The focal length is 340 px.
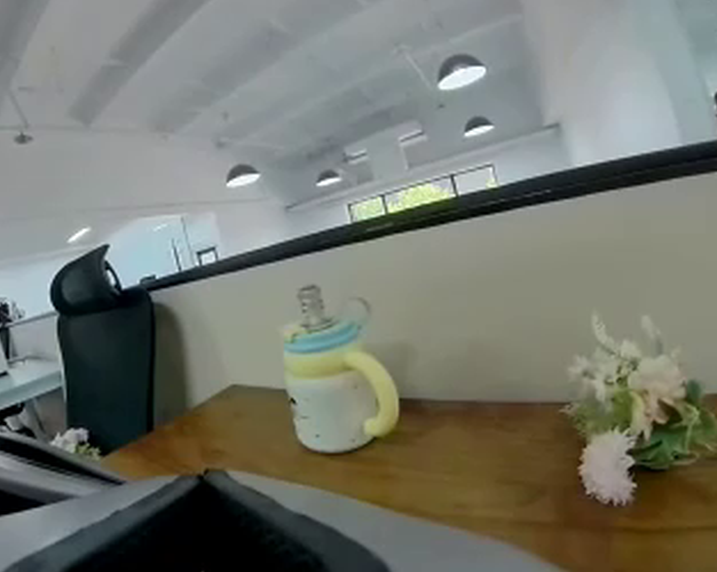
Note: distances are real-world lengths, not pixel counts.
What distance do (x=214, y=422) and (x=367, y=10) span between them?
14.571ft

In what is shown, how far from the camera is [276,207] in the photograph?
5975 mm

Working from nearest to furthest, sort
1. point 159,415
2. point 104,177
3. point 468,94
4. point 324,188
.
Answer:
point 159,415
point 104,177
point 468,94
point 324,188

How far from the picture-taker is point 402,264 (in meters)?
0.558

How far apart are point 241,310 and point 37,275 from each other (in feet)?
15.639

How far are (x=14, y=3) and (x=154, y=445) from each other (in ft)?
11.457

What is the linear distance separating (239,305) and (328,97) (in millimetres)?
5052

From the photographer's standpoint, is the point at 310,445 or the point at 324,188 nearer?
the point at 310,445

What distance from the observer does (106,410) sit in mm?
711

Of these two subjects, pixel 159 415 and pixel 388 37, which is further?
pixel 388 37

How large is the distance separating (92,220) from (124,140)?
4.275ft

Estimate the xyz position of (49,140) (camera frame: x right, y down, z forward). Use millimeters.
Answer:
(-3722, -2026, 3026)

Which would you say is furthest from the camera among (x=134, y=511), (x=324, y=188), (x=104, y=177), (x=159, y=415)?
(x=324, y=188)

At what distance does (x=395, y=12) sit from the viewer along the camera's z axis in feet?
11.924

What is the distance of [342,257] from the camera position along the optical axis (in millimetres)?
594

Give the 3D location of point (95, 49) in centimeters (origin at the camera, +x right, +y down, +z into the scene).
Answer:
(-233.8, -249.8, 237.4)

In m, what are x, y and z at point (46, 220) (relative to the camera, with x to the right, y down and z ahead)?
(-3.860, -0.941, 3.163)

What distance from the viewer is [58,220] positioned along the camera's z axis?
10.786 ft

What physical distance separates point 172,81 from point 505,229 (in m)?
4.505

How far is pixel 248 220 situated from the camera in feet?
18.309

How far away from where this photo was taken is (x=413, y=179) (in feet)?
20.336

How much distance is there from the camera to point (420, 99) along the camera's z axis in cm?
556.6
